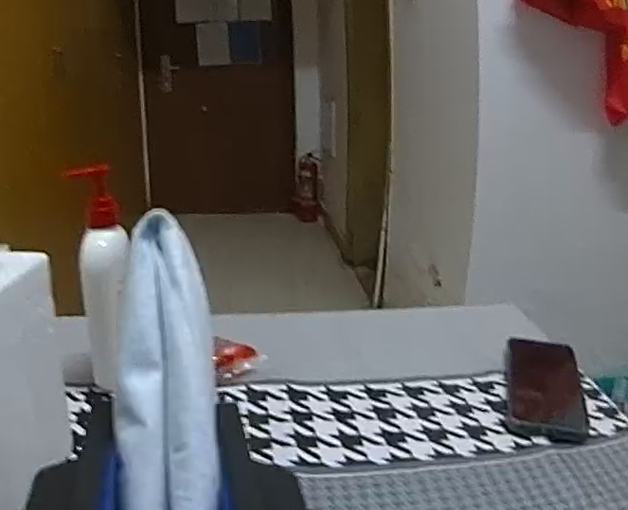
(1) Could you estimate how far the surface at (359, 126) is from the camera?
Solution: around 292.1cm
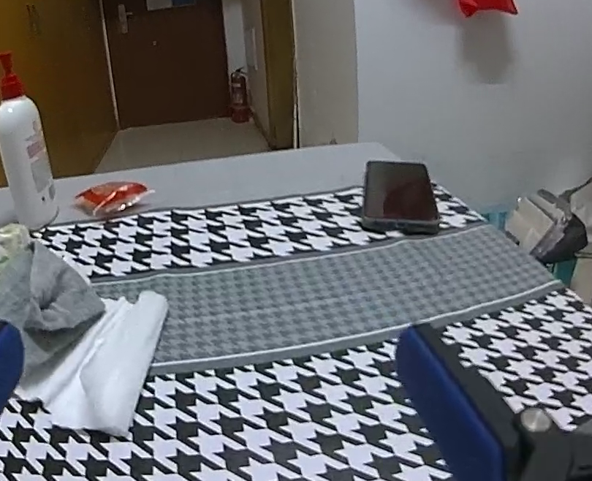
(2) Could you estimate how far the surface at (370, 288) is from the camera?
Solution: around 34.7cm
